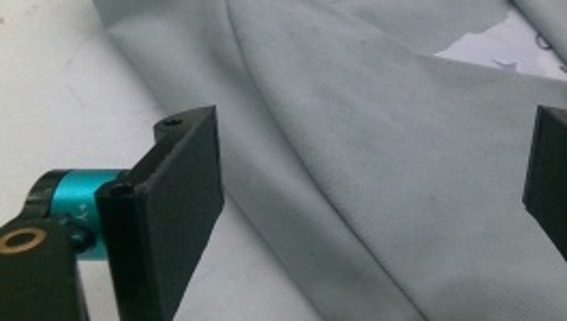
**Give me the direct distance from the point at column 394, row 182 to the point at column 362, row 208. I need it in cm. Leave out the unit.**
1.9

**Find the depth of the point at column 377, row 296. I need it in cm. Leave out the unit.**
12.9

**From where the camera is, is the point at column 178, row 157 the more distant one compared to the point at column 97, row 54? Return a boolean.**
false

**The point at column 439, row 300 closer than the point at column 394, row 182? Return a boolean.**
true

**What's the camera's distance to the point at column 362, row 208 in cm? Leave out the unit.**
14.3

